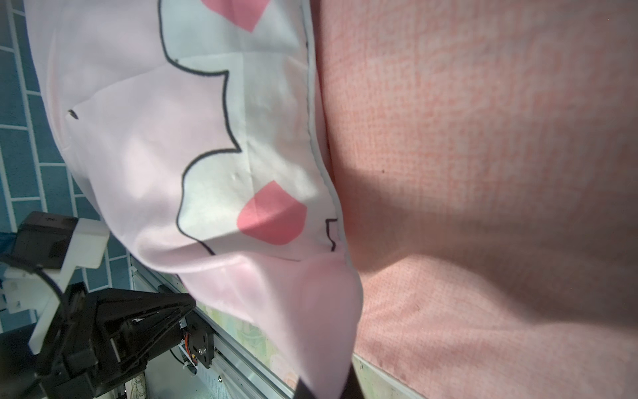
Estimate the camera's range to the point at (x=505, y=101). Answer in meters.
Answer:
0.064 meters, roughly.
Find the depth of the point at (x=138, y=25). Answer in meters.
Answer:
Looks like 0.085 meters.
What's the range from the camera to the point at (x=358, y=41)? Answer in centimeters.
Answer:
It's 7.9 centimeters away.
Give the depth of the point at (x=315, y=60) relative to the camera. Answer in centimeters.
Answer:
9.0 centimeters from the camera.
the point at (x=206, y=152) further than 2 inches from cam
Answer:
yes
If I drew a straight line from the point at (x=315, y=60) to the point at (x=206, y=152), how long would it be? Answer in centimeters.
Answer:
I'd say 5.5 centimeters.
